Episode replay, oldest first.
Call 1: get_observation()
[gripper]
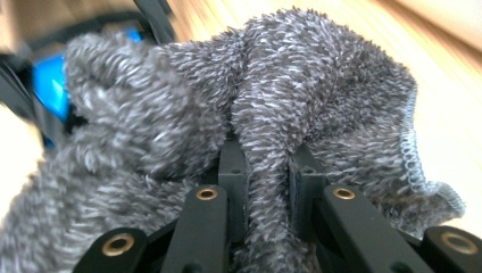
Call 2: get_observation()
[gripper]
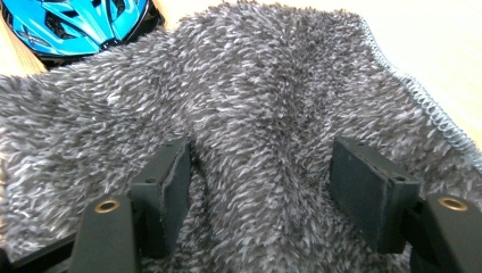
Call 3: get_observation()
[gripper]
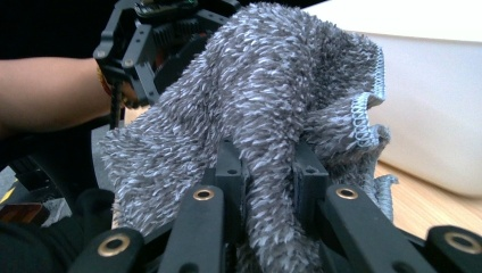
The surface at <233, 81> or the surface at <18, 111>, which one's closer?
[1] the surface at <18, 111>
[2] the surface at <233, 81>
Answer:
[2]
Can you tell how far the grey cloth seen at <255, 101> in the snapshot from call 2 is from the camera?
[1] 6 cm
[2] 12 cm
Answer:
[2]
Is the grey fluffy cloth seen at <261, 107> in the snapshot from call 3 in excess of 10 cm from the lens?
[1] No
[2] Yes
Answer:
[1]
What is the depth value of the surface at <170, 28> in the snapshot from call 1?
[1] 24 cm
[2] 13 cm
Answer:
[2]
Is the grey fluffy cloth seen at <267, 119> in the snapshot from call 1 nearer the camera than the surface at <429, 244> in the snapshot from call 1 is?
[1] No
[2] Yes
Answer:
[1]
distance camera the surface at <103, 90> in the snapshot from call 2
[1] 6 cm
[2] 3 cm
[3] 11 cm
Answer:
[3]
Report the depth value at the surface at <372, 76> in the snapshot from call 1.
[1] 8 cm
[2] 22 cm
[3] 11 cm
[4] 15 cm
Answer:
[3]
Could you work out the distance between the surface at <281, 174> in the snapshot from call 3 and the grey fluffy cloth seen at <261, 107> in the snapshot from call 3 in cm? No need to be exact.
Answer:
2 cm
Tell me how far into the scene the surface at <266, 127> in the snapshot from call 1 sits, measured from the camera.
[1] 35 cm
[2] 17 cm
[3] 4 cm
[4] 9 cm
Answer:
[4]
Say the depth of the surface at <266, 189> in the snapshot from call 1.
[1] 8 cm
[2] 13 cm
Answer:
[1]
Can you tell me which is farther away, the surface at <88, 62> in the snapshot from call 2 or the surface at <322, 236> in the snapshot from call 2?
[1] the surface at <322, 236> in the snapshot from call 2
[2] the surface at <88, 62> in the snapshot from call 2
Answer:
[2]
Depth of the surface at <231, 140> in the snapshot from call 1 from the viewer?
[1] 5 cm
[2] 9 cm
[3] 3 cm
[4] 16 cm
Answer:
[2]
